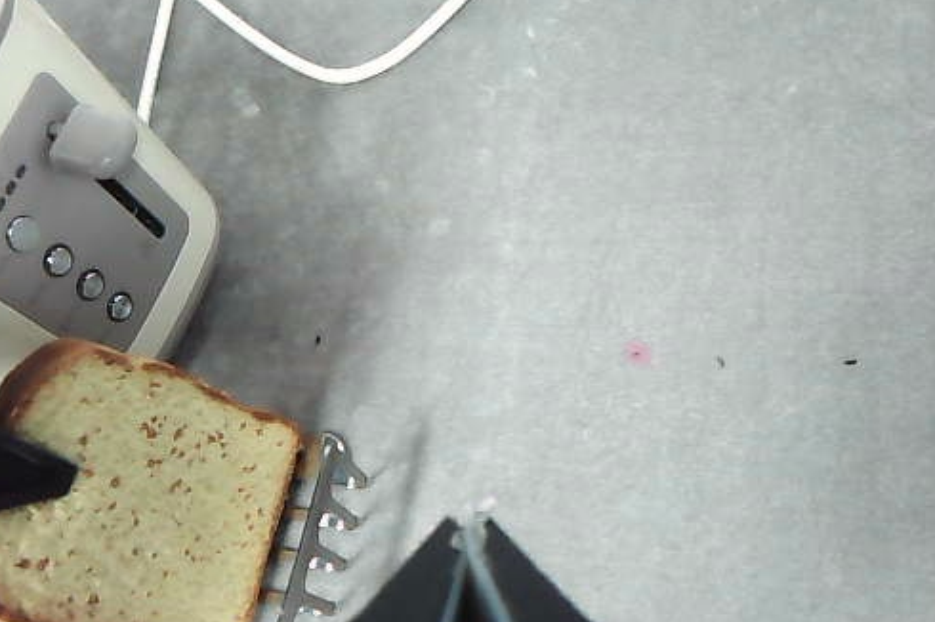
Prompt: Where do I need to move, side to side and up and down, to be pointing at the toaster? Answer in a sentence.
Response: Getting the TCP in line with the toaster takes 170 mm left and 7 mm up.

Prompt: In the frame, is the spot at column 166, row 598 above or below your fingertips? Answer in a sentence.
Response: In the frame, the spot at column 166, row 598 is below the fingertips.

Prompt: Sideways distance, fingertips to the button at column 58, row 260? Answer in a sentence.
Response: With respect to the gripper tips, the lateral displacement of the button at column 58, row 260 is 168 mm left.

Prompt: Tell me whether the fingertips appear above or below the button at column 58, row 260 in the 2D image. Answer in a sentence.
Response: In the 2D image, the fingertips are below the button at column 58, row 260.

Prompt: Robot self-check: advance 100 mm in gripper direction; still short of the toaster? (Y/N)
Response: Y

